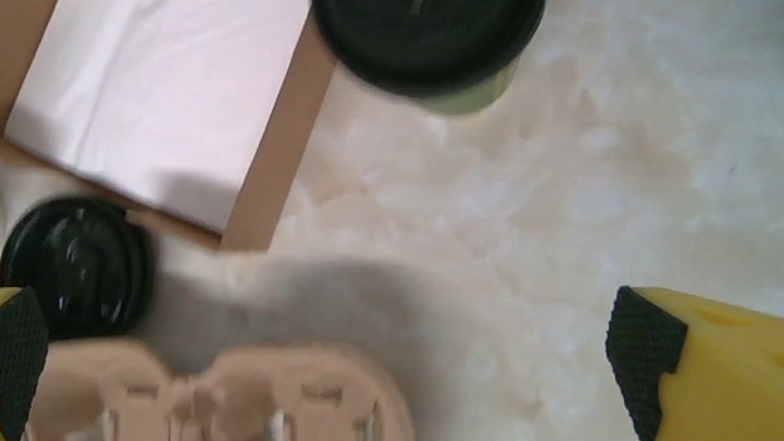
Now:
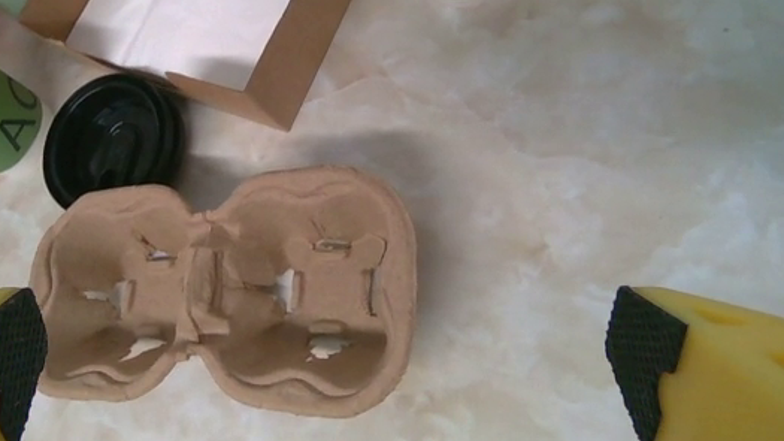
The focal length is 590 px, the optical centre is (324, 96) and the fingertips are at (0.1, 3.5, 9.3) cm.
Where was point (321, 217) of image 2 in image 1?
[311, 383]
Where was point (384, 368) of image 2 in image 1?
out of view
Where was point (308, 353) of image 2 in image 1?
out of view
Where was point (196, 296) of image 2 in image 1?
out of view
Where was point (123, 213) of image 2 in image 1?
[96, 366]
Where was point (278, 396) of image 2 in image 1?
out of view
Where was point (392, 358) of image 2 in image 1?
out of view
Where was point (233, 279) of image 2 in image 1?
out of view
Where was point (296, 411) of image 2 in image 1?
out of view
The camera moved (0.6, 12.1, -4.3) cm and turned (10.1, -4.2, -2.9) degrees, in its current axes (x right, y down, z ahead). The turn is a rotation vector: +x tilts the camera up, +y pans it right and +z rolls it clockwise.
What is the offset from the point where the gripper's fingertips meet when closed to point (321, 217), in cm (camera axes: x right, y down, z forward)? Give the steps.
Match in image 1: (311, 383)
Lens distortion: small
Corrected for the turn = (311, 383) rotated by (-10.1, 4.2, 2.9) degrees = (336, 525)
Disparity in y = 525 - 217 = 308 px
Pixels from centre = 525 - 96 = 429 px
Depth = (focal length × move down - pixels from centre × move ahead) / disparity = (590 × 12.1 - 429 × (-4.3)) / 308 = (7139 - (-1844.7)) / 308 = 8983.7 / 308 = 29.2 cm
Right of the camera = (x - centre x) × depth / focal length = (321 - 324) × 29.2 / 590 = -0.1 cm
Down from the camera = (y - centre y) × depth / focal length = (217 - 96) × 29.2 / 590 = 6.0 cm
Offset = (right, down, depth) - fingertips = (-0.1, 6.0, 29.2) - (0.1, 3.5, 9.3) = (-0.2, 2.5, 19.9) cm
Between the fingers? no
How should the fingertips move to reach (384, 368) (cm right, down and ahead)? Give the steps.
Match in image 1: out of view, so can't triangulate
Estimated depth ≈ 23.7 cm
Right of the camera = (x - centre x) × depth / focal length = (384 - 324) × 23.7 / 590 = 2.4 cm
Down from the camera = (y - centre y) × depth / focal length = (368 - 96) × 23.7 / 590 = 10.9 cm
Offset = (right, down, depth) - fingertips = (2.4, 10.9, 23.7) - (0.1, 3.5, 9.3) = (2.3, 7.4, 14.4) cm
Between the fingers? no
